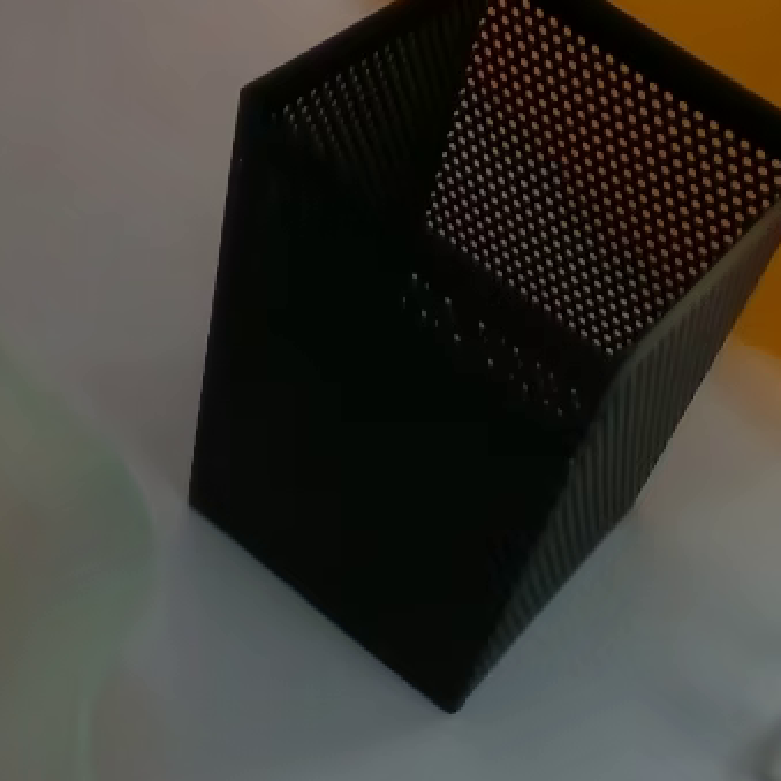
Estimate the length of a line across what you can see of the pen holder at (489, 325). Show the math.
True span: about 12.8 cm
Edges: (268, 568), (617, 9)
Apparent span = sqrt((617 - 268)^2 + (568 - 9)^2) = 659 px
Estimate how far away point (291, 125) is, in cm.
22.1
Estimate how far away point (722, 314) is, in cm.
24.0
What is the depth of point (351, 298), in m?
0.221
